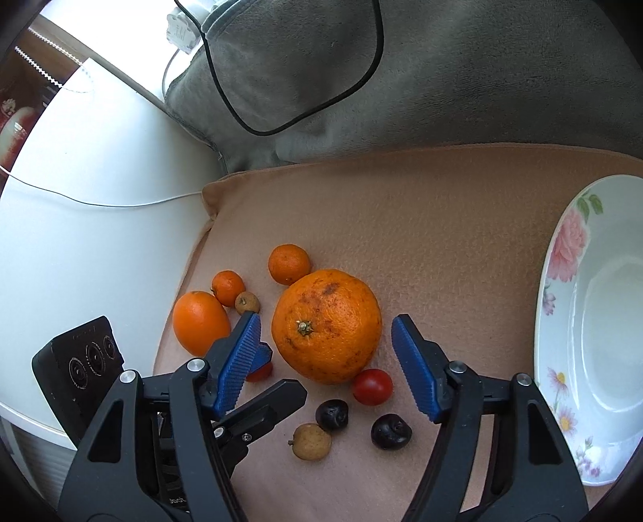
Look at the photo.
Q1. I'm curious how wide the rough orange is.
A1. around 6.6 cm

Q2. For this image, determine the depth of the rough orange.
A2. around 12.6 cm

